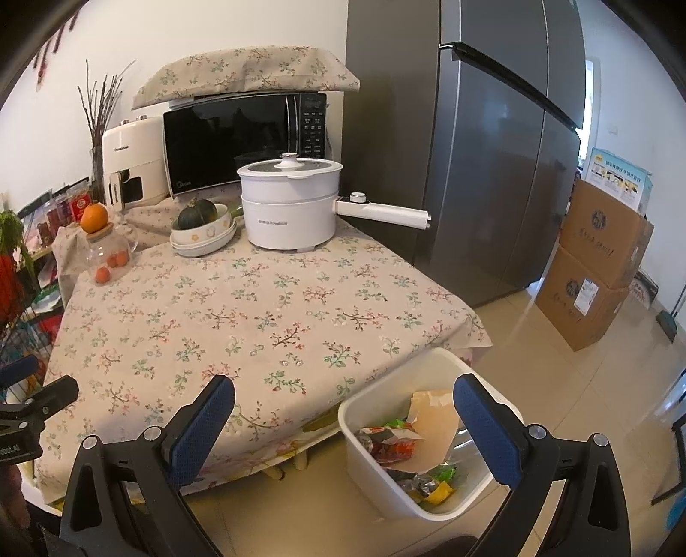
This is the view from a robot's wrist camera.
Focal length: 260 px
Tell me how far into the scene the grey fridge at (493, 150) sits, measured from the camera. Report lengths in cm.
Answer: about 50.7 centimeters
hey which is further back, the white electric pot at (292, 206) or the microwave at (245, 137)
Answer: the microwave
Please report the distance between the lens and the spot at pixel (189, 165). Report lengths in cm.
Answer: about 54.0 centimeters
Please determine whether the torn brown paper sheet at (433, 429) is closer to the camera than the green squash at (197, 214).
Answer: yep
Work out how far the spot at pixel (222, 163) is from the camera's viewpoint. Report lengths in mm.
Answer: about 582 millimeters
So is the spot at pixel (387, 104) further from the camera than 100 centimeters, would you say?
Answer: nope
